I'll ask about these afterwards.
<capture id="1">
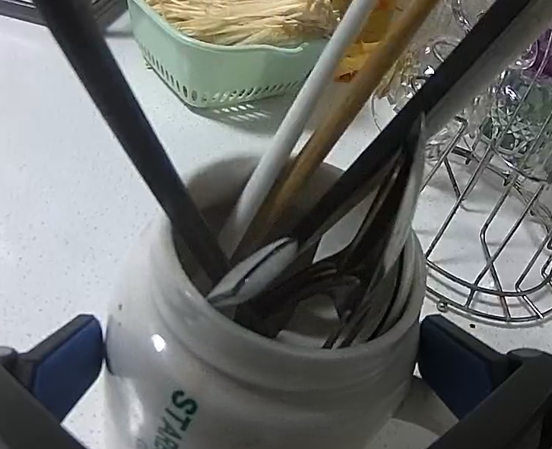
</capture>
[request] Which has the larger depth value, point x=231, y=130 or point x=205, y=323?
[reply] Point x=231, y=130
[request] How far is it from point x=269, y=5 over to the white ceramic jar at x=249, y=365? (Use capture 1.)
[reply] About 289 mm
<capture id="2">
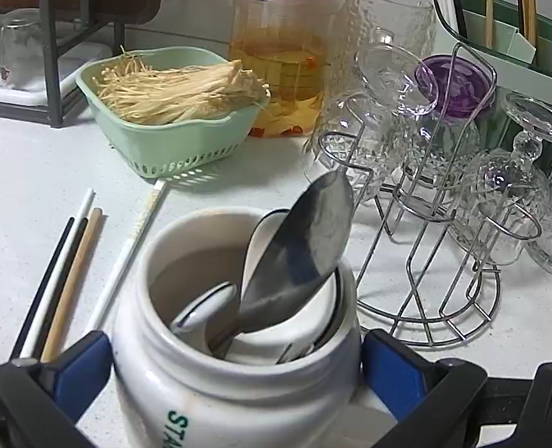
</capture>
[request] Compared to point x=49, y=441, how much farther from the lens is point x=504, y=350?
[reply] About 232 mm
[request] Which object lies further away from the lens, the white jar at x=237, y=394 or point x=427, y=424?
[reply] The white jar at x=237, y=394
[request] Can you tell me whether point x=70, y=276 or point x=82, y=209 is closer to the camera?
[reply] Point x=70, y=276
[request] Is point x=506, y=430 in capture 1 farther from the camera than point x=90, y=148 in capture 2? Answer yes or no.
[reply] No
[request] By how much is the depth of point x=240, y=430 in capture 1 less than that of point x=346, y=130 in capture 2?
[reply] 217 mm
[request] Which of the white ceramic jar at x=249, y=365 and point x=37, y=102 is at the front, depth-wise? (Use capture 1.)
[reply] The white ceramic jar at x=249, y=365
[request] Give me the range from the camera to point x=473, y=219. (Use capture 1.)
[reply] About 364 mm
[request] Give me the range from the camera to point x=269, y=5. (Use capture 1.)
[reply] About 339 mm
